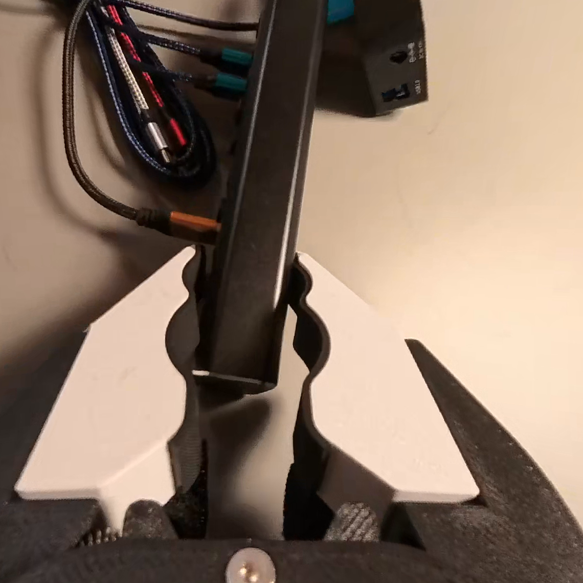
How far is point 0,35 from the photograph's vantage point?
176mm

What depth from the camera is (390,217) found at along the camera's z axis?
194mm

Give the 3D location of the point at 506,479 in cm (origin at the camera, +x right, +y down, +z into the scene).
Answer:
(3.4, 3.0, 7.1)

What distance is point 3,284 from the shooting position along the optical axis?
147 mm

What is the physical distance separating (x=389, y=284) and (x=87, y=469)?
0.146 metres

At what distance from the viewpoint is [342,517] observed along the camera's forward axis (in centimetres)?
6.2

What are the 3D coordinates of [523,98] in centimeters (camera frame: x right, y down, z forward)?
(12.1, -10.3, 23.3)

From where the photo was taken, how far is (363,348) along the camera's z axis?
3.75 inches

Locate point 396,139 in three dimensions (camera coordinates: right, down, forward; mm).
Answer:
(49, -74, 208)

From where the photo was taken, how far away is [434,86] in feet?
0.730

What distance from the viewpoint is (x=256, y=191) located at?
0.128m

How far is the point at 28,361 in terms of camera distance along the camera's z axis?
0.142 m

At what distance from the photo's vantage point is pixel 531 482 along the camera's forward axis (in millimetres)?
71
